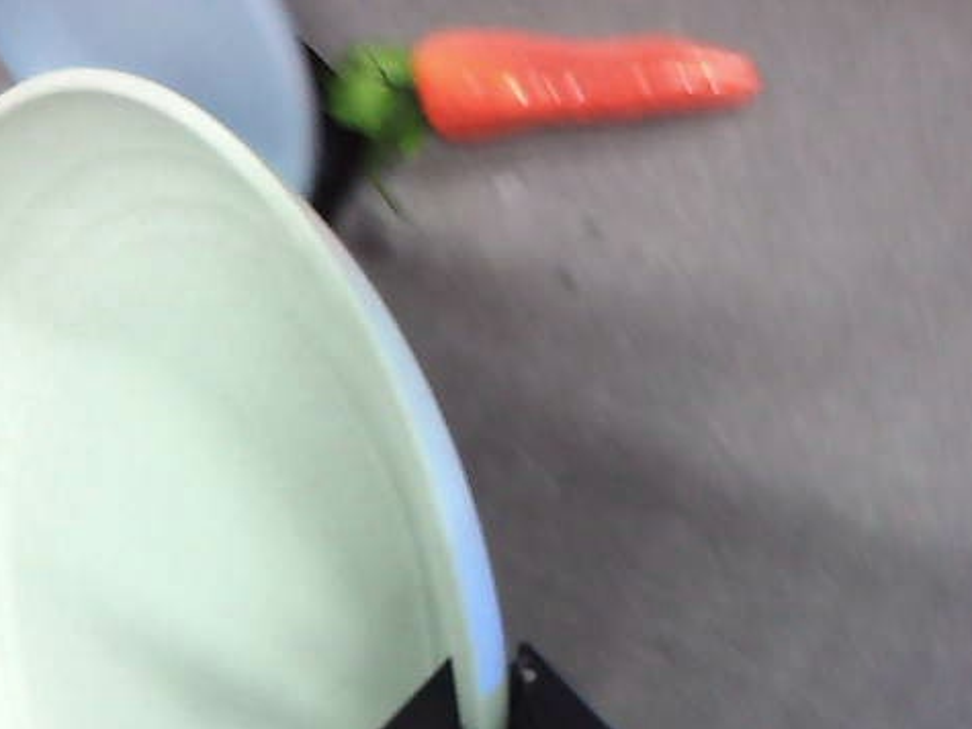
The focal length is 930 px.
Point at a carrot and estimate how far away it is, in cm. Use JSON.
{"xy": [486, 82], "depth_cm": 38.1}
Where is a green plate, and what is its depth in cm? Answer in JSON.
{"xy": [172, 537], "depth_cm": 19.5}
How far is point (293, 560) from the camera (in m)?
0.175
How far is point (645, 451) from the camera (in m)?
0.349
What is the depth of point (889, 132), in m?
0.337
